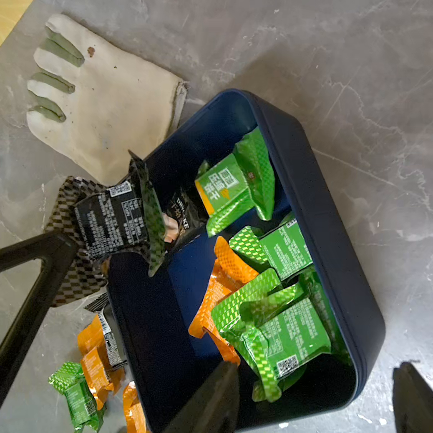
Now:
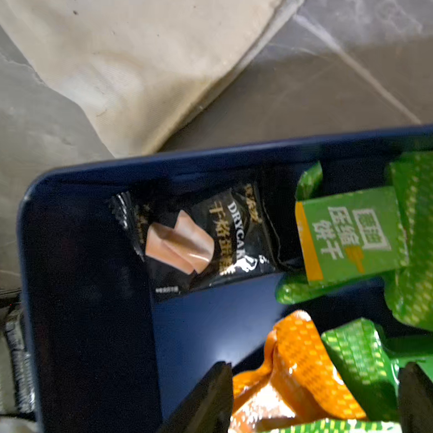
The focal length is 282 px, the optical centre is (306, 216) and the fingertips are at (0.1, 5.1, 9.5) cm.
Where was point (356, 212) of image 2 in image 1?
[220, 173]
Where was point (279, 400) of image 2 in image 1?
[224, 288]
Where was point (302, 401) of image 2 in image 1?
[234, 284]
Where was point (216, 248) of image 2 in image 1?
[178, 224]
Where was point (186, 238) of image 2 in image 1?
[167, 225]
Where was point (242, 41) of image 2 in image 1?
[166, 124]
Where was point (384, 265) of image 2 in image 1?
[238, 191]
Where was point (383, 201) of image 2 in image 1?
[230, 162]
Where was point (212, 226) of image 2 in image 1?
[174, 214]
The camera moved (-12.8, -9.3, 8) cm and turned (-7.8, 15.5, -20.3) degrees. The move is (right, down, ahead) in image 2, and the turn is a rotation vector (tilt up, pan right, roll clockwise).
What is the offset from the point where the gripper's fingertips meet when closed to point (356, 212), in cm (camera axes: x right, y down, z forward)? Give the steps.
In image 1: (220, 173)
Lens distortion: small
Corrected for the turn = (220, 173) rotated by (7.8, -15.5, 20.3) degrees = (155, 78)
Parallax in x = 155 - 356 = -201 px
Pixels from centre = 155 - 306 = -151 px
Depth = (focal length × move right - pixels from centre × move ahead) / parallax = (282 × (-12.8) - (-151) × 8) / (-201) = (-3609.6 - (-1208)) / (-201) = -2401.6 / (-201) = 11.9 cm
Right of the camera = (x - centre x) × depth / focal length = (356 - 306) × 11.9 / 282 = 2.1 cm
Down from the camera = (y - centre y) × depth / focal length = (212 - 216) × 11.9 / 282 = -0.2 cm
From the fingertips = (right, down, depth) - fingertips = (2.1, -0.2, 11.9) - (0.1, 5.1, 9.5) = (2.0, -5.3, 2.4) cm
Between the fingers? no
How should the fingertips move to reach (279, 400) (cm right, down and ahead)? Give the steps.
In image 1: (224, 288)
Lens distortion: small
Corrected for the turn = (224, 288) rotated by (7.8, -15.5, 20.3) degrees = (119, 205)
Parallax in y = 205 - 400 = -195 px
Pixels from centre = 205 - 216 = -11 px
Depth = (focal length × move down - pixels from centre × move ahead) / parallax = (282 × (-9.3) - (-11) × 8) / (-195) = (-2622.6 - (-88)) / (-195) = -2534.6 / (-195) = 13.0 cm
Right of the camera ≈ -1.3 cm
Down from the camera ≈ 7.9 cm
From the fingertips = (right, down, depth) - fingertips = (-1.3, 7.9, 13.0) - (0.1, 5.1, 9.5) = (-1.4, 2.8, 3.5) cm
Between the fingers? no
